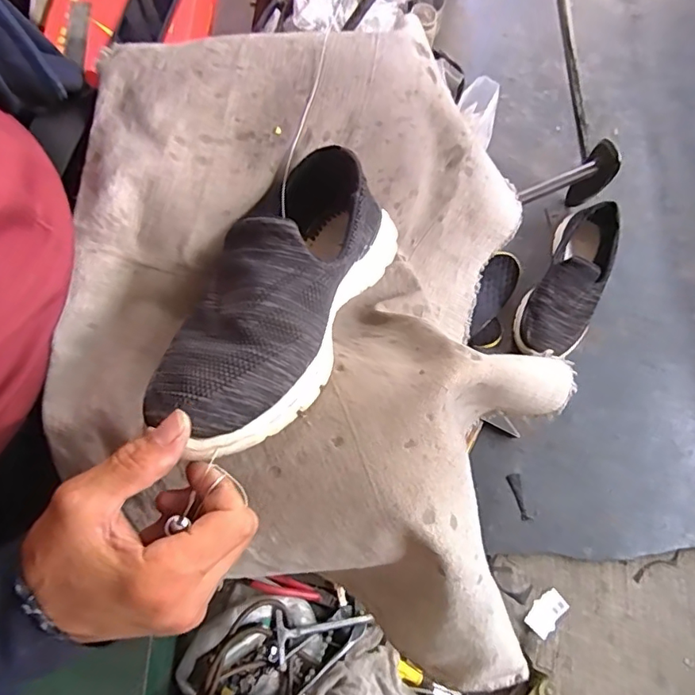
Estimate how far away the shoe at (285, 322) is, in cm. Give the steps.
Edge pixels: (353, 152), (185, 459)
Physical size parallel to the image plane ≈ 23.0 cm
Size in the image = √((353 - 185)² + (459 - 152)²) = 350 px
Focal length ≈ 520 px
Distance from the camera = focal length × physical size / size in the image = 520 × 23.0 / 350 = 34.2 cm
